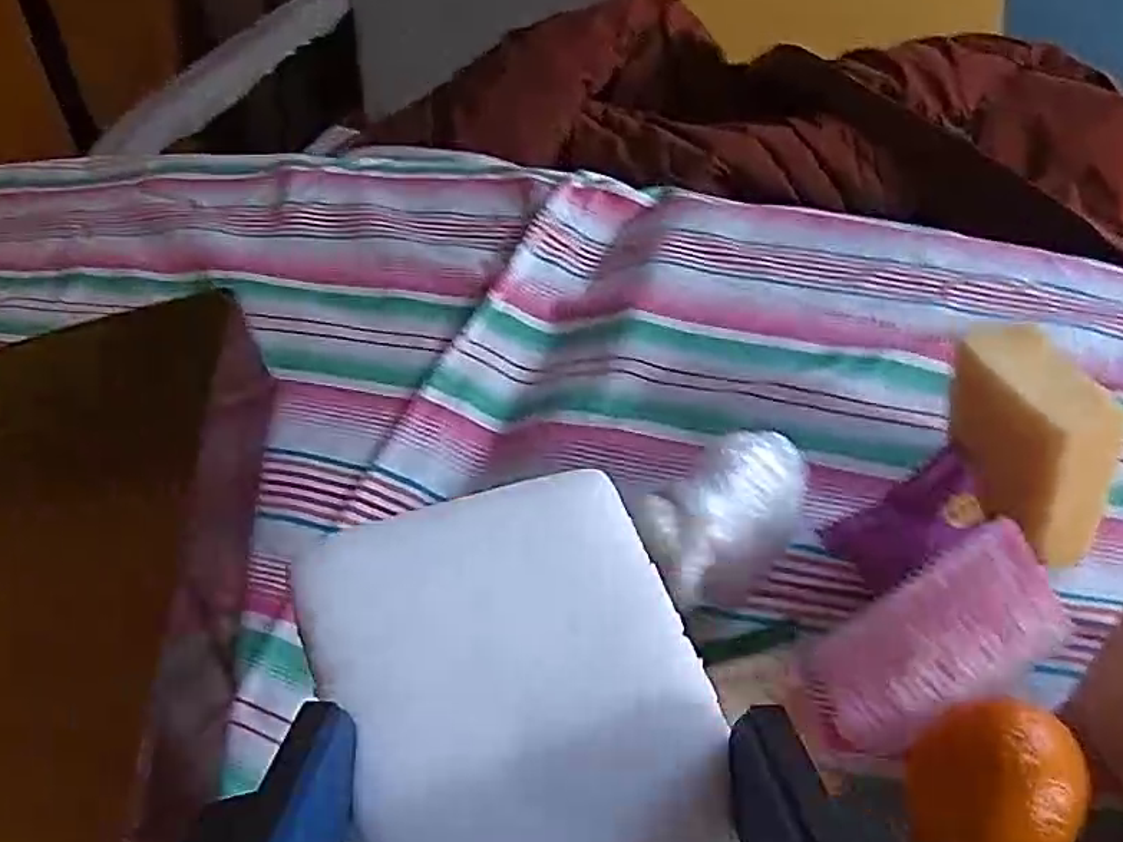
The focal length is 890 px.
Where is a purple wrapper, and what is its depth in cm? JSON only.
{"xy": [918, 514], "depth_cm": 25.6}
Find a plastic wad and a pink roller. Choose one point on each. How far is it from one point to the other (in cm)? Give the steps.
Plastic wad: at (725, 507), depth ≈ 25.5 cm
Pink roller: at (940, 657), depth ≈ 20.3 cm
Gap in the image plane ≈ 5.9 cm
Depth gap = 25.5 - 20.3 = 5.2 cm
Straight-line distance = sqrt(gap in the image plane^2 + depth gap^2) = sqrt(5.9^2 + 5.2^2) = 7.9 cm
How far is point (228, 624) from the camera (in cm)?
27.4
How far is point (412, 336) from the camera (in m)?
0.39
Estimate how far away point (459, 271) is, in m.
0.42
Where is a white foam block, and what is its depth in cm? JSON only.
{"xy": [545, 779], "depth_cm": 12.1}
